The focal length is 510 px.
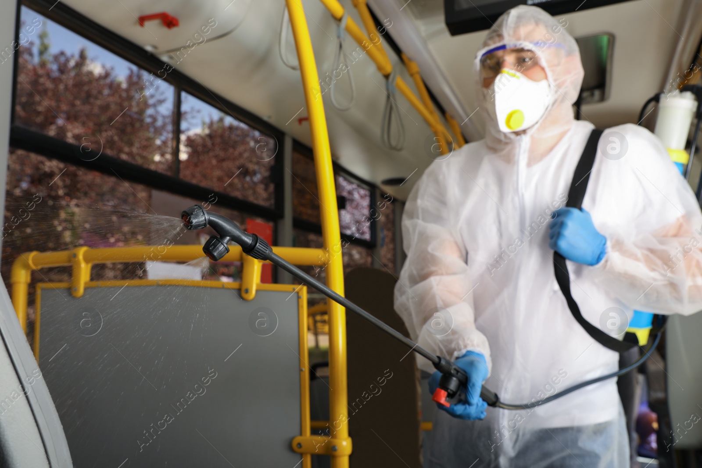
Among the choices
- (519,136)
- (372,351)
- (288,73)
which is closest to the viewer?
(519,136)

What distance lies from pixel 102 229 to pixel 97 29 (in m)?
1.44

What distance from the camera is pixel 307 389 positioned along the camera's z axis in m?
1.32

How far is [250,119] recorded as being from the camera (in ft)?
10.9

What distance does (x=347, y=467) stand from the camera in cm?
129

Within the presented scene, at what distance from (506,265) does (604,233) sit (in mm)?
262

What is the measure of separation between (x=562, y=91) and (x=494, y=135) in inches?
9.4

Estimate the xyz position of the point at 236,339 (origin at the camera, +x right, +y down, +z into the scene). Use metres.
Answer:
(-0.30, 0.28, 1.33)

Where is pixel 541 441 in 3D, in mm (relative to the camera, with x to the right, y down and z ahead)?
(464, 505, 1236)

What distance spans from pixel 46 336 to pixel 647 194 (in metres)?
1.69

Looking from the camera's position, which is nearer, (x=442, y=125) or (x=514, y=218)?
(x=514, y=218)

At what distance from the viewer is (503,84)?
147 centimetres

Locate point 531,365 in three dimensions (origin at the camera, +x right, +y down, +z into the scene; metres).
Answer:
(0.47, 0.34, 1.30)

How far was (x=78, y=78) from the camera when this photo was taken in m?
2.18

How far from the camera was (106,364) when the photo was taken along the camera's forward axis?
4.42 feet

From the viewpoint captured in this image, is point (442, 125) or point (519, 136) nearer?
point (519, 136)

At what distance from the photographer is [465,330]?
1.27 metres

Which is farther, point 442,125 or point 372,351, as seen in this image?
point 442,125

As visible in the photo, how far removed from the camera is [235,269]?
280 cm

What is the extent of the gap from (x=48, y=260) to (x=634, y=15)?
132 inches

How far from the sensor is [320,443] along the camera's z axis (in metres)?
1.26

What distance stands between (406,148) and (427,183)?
2578 millimetres

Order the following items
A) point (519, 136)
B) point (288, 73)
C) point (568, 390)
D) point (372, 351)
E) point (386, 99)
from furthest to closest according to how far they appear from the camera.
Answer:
1. point (386, 99)
2. point (288, 73)
3. point (372, 351)
4. point (519, 136)
5. point (568, 390)
